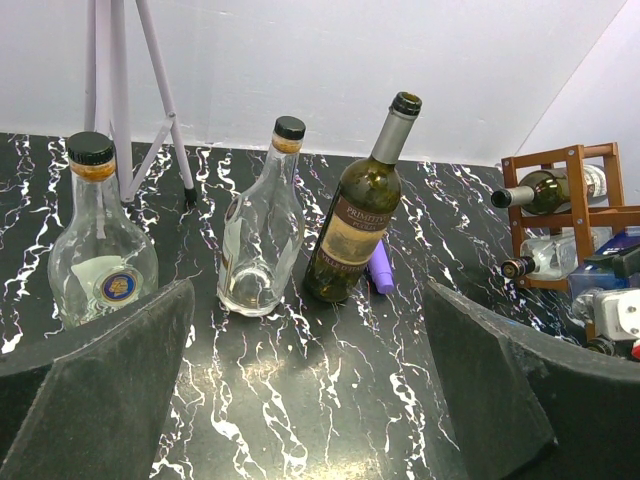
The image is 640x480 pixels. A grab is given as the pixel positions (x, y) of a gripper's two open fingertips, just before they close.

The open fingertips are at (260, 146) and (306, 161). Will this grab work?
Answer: Yes

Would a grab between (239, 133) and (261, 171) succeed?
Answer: No

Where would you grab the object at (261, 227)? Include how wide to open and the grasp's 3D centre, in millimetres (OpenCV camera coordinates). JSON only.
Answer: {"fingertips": [[250, 151], [318, 160]], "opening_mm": 67, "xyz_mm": [-26, -83, 376]}

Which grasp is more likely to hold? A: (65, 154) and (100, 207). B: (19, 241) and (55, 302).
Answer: A

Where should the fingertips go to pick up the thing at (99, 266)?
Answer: [[50, 198], [142, 170]]

